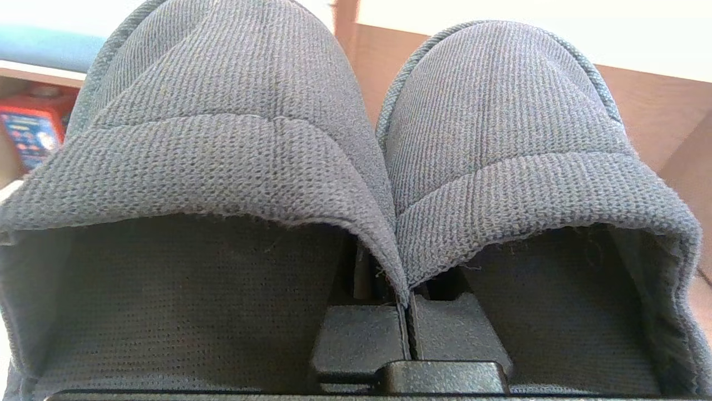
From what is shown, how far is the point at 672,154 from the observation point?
1.26 m

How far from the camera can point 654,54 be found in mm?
551

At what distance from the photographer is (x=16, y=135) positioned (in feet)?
2.86

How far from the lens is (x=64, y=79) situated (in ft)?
2.25

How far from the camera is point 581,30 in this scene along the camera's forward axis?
53.7 centimetres

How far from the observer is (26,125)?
0.85 meters

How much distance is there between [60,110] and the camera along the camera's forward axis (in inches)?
32.93

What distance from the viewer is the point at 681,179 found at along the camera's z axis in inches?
47.73
